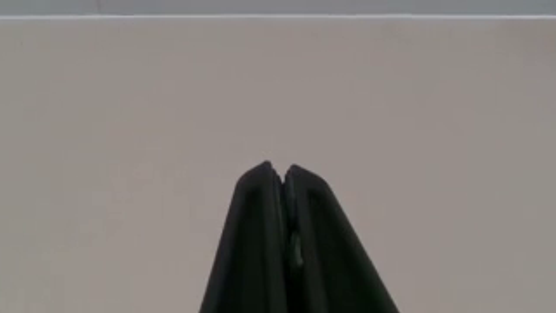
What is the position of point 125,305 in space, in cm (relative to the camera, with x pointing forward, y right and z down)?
(37.3, -10.4, 10.1)

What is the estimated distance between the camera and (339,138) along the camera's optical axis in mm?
533

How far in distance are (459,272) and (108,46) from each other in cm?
46.4

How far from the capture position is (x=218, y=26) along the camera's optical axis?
2.328 feet

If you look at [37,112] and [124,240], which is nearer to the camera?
[124,240]

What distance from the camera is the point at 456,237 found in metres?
0.44

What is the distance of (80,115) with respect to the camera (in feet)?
1.79

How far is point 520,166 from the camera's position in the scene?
20.15 inches

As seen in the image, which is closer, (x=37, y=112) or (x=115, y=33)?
(x=37, y=112)

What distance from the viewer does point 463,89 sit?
24.17 inches

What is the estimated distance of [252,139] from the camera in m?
0.52

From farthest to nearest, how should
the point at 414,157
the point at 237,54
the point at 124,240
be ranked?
the point at 237,54
the point at 414,157
the point at 124,240

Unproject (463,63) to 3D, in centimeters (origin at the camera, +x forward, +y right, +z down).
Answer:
(65.9, 20.5, -10.3)

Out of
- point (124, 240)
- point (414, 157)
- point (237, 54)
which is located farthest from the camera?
point (237, 54)

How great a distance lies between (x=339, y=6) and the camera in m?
0.76

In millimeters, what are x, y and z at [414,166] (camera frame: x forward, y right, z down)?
(505, 117, 10)

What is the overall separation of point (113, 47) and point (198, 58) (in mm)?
103

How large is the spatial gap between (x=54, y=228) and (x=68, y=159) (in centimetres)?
8.8

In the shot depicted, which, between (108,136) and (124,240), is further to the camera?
(108,136)

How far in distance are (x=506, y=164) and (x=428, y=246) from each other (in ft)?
0.45

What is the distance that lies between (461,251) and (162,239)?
223mm

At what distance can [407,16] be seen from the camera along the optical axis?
2.475 feet

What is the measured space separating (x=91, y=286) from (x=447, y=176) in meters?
0.30
